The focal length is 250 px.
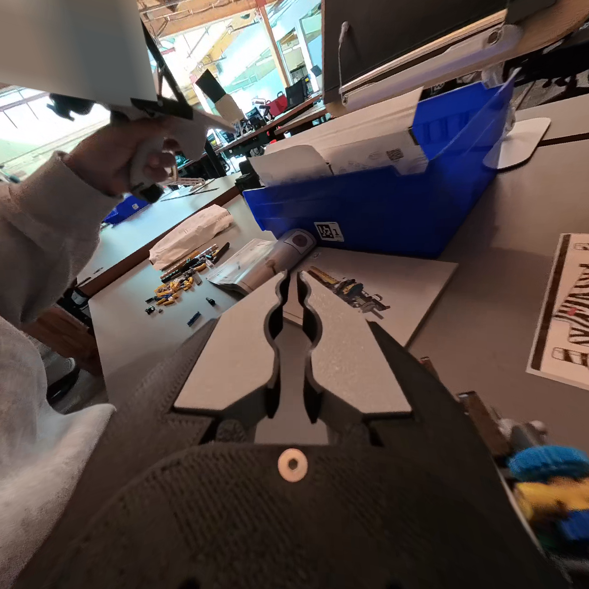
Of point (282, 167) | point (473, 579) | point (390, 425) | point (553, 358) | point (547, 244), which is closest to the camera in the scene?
point (473, 579)

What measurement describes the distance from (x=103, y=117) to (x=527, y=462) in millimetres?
6786

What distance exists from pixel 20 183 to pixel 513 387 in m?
0.492

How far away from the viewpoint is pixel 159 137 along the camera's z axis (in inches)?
11.96

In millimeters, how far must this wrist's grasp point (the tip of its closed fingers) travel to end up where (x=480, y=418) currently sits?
117

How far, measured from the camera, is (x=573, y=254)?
0.194 metres

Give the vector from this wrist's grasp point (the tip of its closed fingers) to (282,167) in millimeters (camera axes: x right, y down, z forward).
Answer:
(-13, -134, 135)

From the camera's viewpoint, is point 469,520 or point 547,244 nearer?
point 469,520

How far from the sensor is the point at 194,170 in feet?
13.791

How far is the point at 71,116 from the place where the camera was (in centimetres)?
27.6

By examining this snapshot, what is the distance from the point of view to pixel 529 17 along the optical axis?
0.737 feet

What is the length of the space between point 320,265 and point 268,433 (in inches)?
8.18

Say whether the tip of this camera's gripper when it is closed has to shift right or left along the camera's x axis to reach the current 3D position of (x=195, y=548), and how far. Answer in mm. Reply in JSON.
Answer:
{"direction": "left", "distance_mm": 16}

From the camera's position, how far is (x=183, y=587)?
0.037 m

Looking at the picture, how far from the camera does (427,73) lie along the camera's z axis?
0.288 metres

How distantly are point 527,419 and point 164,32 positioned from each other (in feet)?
24.488

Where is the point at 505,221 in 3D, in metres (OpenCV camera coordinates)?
(0.214, -0.074, 0.251)

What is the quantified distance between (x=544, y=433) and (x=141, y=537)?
14.2 cm

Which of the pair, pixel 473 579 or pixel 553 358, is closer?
pixel 473 579

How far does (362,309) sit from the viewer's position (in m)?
0.239

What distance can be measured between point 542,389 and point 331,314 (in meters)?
0.141

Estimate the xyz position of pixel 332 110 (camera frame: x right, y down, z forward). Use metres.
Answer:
(0.065, -0.314, 0.423)

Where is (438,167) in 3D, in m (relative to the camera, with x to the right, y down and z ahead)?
(0.112, -0.098, 0.191)

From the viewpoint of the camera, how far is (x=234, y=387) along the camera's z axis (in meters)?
0.069

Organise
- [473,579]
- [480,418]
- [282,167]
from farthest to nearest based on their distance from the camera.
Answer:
[282,167] > [480,418] > [473,579]

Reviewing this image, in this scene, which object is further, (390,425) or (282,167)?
(282,167)

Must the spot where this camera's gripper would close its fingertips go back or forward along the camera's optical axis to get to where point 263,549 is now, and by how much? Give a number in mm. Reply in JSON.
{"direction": "back", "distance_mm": 113}
